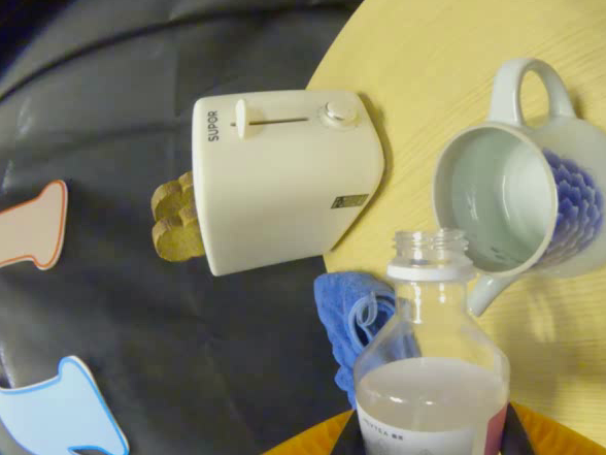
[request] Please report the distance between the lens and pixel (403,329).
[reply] ~10.3 centimetres.
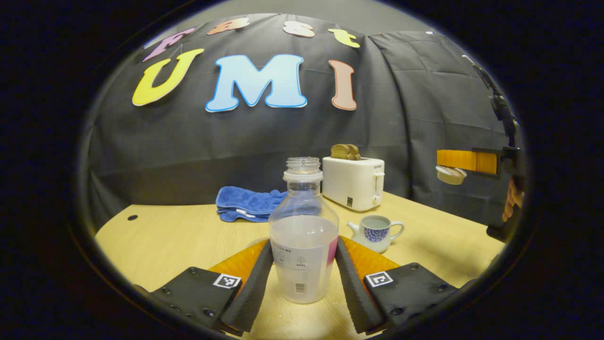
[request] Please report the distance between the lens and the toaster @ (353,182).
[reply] ~43.2 centimetres.
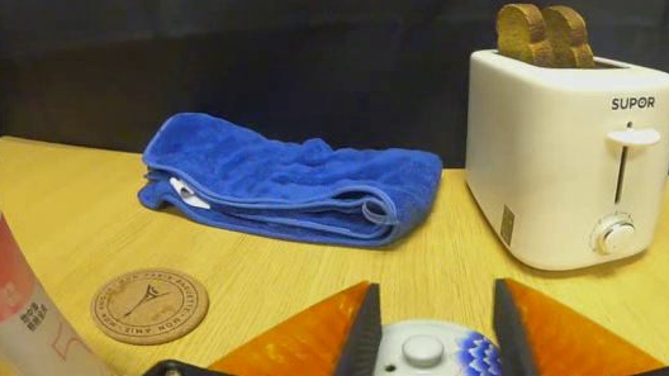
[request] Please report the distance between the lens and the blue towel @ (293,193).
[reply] ~37.6 centimetres.
